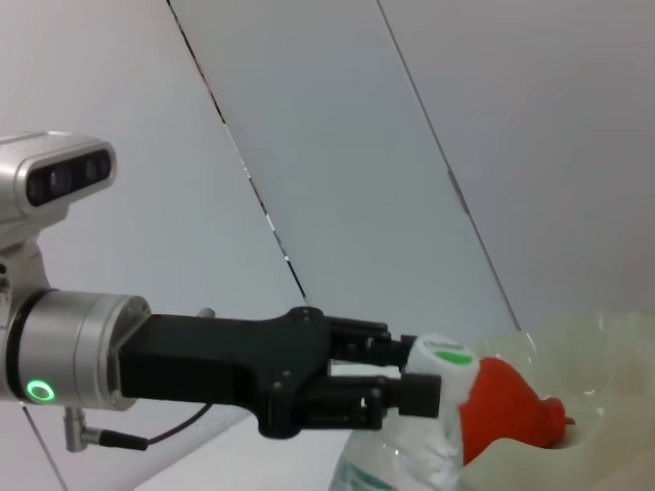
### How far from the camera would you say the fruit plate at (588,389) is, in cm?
49.7

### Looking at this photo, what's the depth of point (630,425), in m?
0.401

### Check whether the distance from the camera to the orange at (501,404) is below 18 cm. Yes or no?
No

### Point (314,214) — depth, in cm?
83.9

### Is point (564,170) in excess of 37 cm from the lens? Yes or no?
Yes

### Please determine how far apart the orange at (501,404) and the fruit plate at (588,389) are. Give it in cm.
10.7

